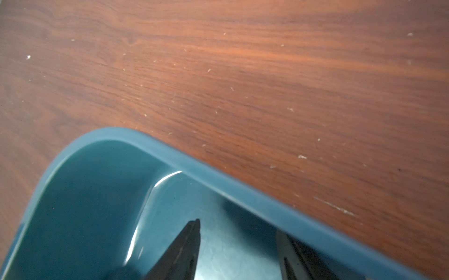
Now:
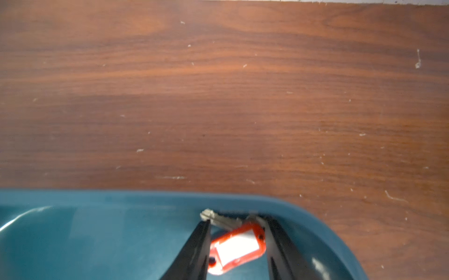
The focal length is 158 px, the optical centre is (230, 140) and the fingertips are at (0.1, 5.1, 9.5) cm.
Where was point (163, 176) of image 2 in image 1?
[325, 200]
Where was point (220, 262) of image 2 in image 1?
out of view
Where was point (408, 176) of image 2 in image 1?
out of view
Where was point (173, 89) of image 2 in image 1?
[367, 92]
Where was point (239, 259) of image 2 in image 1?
out of view
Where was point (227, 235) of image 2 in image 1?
out of view
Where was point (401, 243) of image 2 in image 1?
out of view
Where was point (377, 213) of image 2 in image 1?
out of view
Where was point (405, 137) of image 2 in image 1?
out of view
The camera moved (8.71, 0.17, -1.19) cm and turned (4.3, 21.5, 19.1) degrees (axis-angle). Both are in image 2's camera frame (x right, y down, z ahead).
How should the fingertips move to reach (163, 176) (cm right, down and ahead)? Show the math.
In image 1: (325, 200)
Lens distortion: small
Corrected for the turn = (325, 200) rotated by (-4.3, -21.5, -19.1) degrees = (272, 182)
Disparity in x = 272 - 163 = 109 px
Pixels from centre = 272 - 230 = 42 px
Depth = (focal length * move right - pixels from centre * move ahead) / disparity = (158 * 8.71 - 42 * (-1.19)) / 109 = (1376.18 - (-49.98)) / 109 = 1426.16 / 109 = 13.1 cm
Right of the camera ~ -5.6 cm
Down from the camera ~ 2.8 cm
Offset = (right, down, depth) - fingertips = (-5.6, 2.8, 13.1) - (0.1, 5.1, 9.5) = (-5.7, -2.3, 3.6) cm
Between the fingers? no
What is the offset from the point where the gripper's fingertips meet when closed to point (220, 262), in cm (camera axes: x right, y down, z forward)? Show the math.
In image 1: out of view, so can't triangulate
Estimated depth ~ 10.4 cm
Right of the camera ~ -0.7 cm
Down from the camera ~ 7.6 cm
Offset = (right, down, depth) - fingertips = (-0.7, 7.6, 10.4) - (0.1, 5.1, 9.5) = (-0.8, 2.5, 0.9) cm
Between the fingers? no
